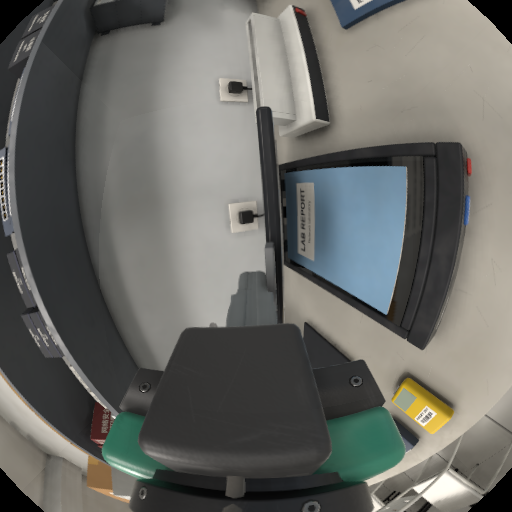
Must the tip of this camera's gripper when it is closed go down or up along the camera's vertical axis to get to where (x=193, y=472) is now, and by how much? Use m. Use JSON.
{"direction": "down", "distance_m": 0.019}

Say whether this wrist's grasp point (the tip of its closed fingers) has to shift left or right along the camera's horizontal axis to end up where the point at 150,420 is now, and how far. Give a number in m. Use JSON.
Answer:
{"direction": "left", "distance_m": 0.015}

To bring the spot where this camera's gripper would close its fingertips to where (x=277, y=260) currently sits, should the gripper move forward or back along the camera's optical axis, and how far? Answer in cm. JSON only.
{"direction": "back", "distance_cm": 2.2}

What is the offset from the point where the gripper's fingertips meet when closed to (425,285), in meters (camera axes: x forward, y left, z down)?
(0.020, -0.217, 0.017)

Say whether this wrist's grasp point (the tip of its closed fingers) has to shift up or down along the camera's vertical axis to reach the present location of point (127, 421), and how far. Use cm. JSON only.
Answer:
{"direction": "down", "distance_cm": 2.7}

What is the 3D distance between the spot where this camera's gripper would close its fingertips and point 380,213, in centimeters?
20.3

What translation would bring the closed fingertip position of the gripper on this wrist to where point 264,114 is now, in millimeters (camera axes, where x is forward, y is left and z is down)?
(-55, -8, -116)

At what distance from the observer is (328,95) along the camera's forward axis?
0.983 feet

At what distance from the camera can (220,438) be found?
21 millimetres

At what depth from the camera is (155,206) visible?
46.4 cm

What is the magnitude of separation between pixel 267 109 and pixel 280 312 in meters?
0.155

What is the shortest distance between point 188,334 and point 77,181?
588mm

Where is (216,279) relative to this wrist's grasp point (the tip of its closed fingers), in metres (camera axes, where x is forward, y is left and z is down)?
(0.420, 0.116, 0.050)

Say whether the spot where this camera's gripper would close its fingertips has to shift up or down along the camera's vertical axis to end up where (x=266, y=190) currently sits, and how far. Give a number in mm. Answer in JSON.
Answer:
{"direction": "up", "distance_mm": 65}

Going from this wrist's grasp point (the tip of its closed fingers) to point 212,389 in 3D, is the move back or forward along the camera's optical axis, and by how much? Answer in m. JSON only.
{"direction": "back", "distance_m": 0.137}

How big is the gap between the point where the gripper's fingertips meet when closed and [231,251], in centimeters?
42.2

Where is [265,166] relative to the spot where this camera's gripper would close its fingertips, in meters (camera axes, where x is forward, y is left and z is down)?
(-0.043, -0.009, -0.080)

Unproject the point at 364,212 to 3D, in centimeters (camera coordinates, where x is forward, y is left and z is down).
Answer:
(26.2, -16.1, -6.4)

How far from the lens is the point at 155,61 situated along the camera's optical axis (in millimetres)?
323
